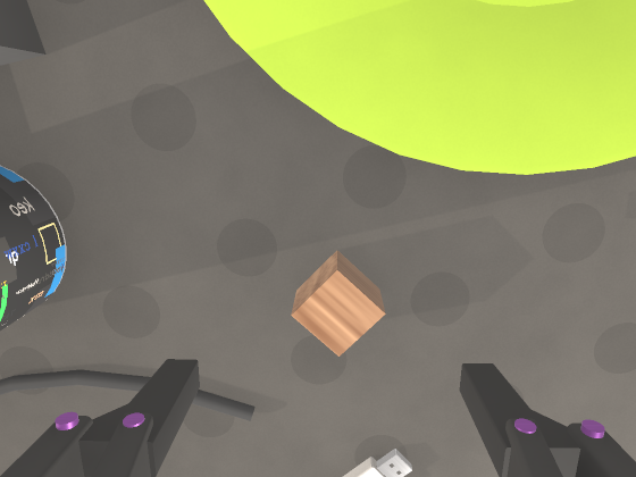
In this image, the depth of the point at (x=635, y=212) is roughly seven inches.
Measured from the camera, the cube at (x=337, y=303) is seven inches away.
The point at (x=260, y=261) has a depth from the camera of eight inches.
Weighing the point at (x=486, y=195) against the plug at (x=376, y=474) for camera distance, the nearer is the point at (x=486, y=195).
Looking through the camera, the point at (x=282, y=460) is about nine inches away.
The distance from the camera to the point at (x=444, y=18) is six inches.
From the viewpoint of this photo, the point at (x=36, y=314) is eight inches away.
